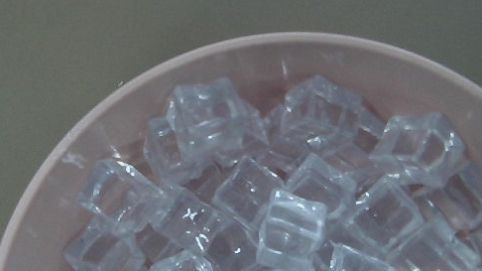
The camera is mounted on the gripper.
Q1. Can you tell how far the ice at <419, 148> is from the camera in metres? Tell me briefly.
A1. Roughly 0.172 m from the viewpoint.

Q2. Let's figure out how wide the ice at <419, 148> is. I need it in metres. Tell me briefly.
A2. Maybe 0.029 m.

